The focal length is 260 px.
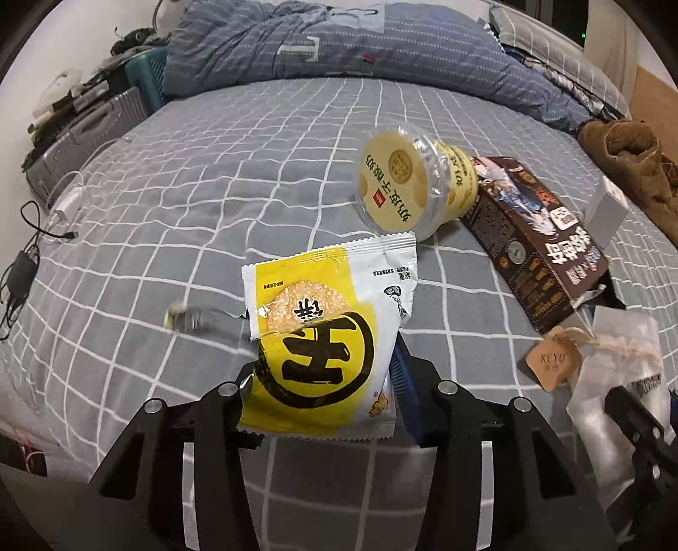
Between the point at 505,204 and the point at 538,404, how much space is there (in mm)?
143

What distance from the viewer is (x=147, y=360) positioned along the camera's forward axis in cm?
13.4

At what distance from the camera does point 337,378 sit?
77 millimetres

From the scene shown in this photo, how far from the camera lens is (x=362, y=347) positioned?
8.3 cm

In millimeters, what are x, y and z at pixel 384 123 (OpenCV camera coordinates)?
(75, -243, 353)

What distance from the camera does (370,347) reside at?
8.5 centimetres

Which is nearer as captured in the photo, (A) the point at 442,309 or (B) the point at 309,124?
(A) the point at 442,309

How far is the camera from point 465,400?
6.7 cm

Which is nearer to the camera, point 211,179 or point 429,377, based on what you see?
point 429,377

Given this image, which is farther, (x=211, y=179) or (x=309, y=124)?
(x=309, y=124)

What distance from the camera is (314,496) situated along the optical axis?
9.5 cm

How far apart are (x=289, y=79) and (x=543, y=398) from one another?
0.90 metres

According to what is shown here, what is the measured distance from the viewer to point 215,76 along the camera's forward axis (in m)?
0.56

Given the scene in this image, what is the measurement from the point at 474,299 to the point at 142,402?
236mm

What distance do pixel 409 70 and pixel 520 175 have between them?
2.001 ft

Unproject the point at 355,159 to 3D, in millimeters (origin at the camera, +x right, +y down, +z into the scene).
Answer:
(21, -131, 266)

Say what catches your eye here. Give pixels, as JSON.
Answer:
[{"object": "yellow wrapper", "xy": [322, 322]}]

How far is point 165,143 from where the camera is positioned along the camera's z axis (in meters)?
0.36
